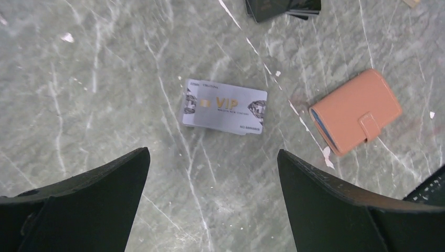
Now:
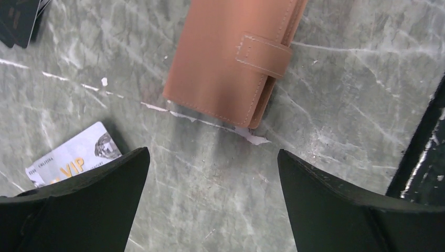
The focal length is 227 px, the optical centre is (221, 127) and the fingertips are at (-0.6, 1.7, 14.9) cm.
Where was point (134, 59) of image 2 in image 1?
[302, 77]
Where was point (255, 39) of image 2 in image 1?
[374, 119]
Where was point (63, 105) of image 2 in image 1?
[243, 64]
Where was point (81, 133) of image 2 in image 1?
[248, 88]
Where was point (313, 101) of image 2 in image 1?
[364, 163]
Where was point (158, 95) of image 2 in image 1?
[300, 104]
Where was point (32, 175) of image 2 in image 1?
[192, 86]
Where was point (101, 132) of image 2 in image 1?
[262, 98]
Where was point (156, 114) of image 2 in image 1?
[291, 112]
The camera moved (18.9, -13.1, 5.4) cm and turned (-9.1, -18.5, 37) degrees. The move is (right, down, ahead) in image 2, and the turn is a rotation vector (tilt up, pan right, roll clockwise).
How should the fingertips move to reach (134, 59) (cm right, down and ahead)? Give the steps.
Same point in image 1: (302, 77)
Lens distortion: small
With the camera's turn undone = (302, 77) rotated by (9.1, 18.5, -37) degrees = (328, -47)
Disparity in x = 328 − 134 = 194 px
Pixels from centre = 328 − 221 = 107 px
Depth = (focal length × move right − pixels from centre × move ahead) ÷ disparity = (227 × 18.9 − 107 × 5.4) ÷ 194 = (4290.3 − 577.8) ÷ 194 = 3712.5 ÷ 194 = 19.1 cm
Right of the camera = (x − centre x) × depth ÷ focal length = (134 − 221) × 19.1 ÷ 227 = -7.3 cm
Down from the camera = (y − centre y) × depth ÷ focal length = (59 − 127) × 19.1 ÷ 227 = -5.7 cm
From the fingertips = (right, down, depth) − fingertips = (-7.3, -5.7, 19.1) − (-0.6, 1.7, 14.9) = (-6.7, -7.4, 4.2) cm
Is that point where the fingertips would close? no
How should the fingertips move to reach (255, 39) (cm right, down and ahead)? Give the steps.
Same point in image 1: (374, 119)
Lens distortion: small
With the camera's turn undone = (374, 119) rotated by (9.1, 18.5, -37) degrees = (456, -83)
Disparity in x = 456 − 255 = 201 px
Pixels from centre = 456 − 221 = 235 px
Depth = (focal length × move right − pixels from centre × move ahead) ÷ disparity = (227 × 18.9 − 235 × 5.4) ÷ 201 = (4290.3 − 1269) ÷ 201 = 3021.3 ÷ 201 = 15.0 cm
Right of the camera = (x − centre x) × depth ÷ focal length = (255 − 221) × 15.0 ÷ 227 = 2.2 cm
Down from the camera = (y − centre y) × depth ÷ focal length = (39 − 127) × 15.0 ÷ 227 = -5.8 cm
From the fingertips = (right, down, depth) − fingertips = (2.2, -5.8, 15.0) − (-0.6, 1.7, 14.9) = (2.8, -7.5, 0.1) cm
Is that point where the fingertips would close? no
